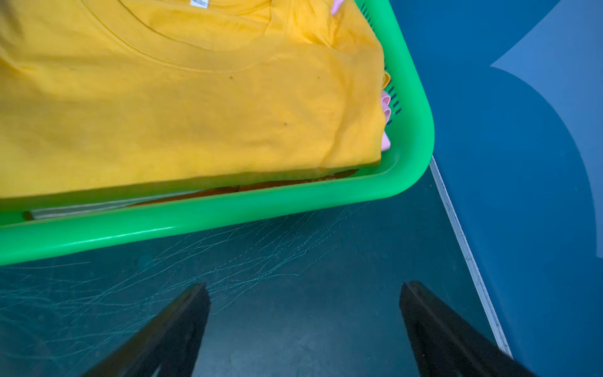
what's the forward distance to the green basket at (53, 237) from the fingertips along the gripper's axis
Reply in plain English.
Looking down the gripper's axis, the fingertips are behind the green basket by 0.6 in.

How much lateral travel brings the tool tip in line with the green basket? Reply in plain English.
To be in line with the green basket, the fingertips should slide 4.7 in left.

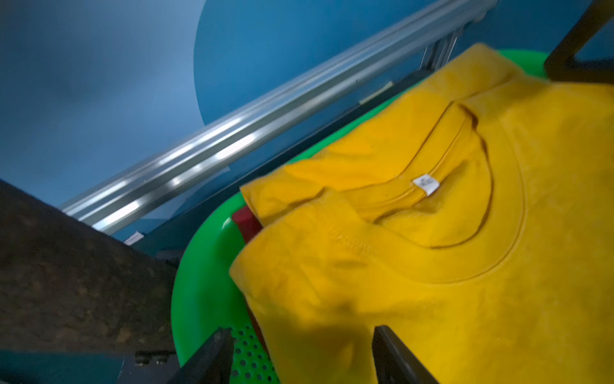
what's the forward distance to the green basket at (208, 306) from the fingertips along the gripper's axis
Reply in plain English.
Looking down the gripper's axis, the fingertips are behind the green basket by 1.2 in.

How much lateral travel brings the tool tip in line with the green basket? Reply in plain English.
To be in line with the green basket, the fingertips should slide 2.3 in left.

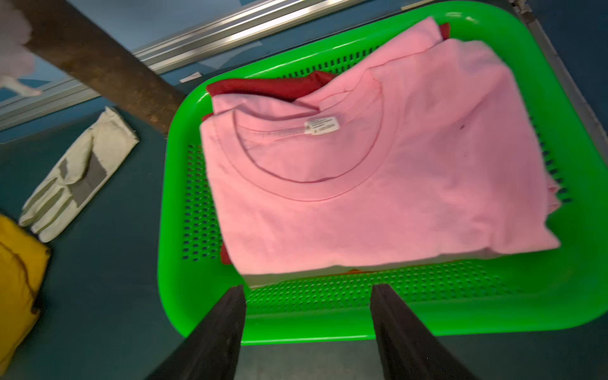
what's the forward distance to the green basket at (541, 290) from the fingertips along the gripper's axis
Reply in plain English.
Looking down the gripper's axis, the fingertips are behind the green basket by 1.7 in.

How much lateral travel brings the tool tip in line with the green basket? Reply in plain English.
To be in line with the green basket, the fingertips should slide 6.7 in right.

